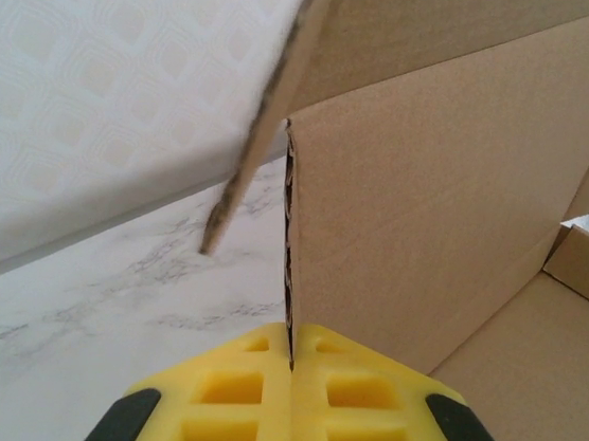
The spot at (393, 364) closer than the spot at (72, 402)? yes
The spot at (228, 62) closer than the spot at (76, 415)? no
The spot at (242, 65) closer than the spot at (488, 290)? no
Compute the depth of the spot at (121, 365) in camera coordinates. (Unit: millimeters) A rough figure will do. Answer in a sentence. In camera coordinates, the spot at (121, 365) has a depth of 275 millimetres.
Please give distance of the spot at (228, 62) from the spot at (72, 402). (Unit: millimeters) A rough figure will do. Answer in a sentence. The direct distance between the spot at (228, 62) and the spot at (72, 402) works out to 297 millimetres.
